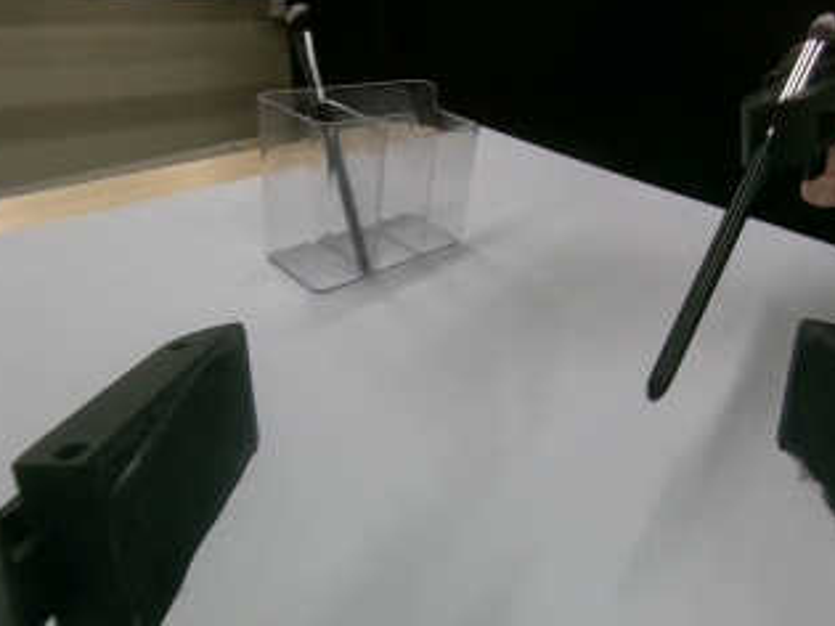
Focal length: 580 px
The holder @ (393, 176): how wide?
Answer: 132mm
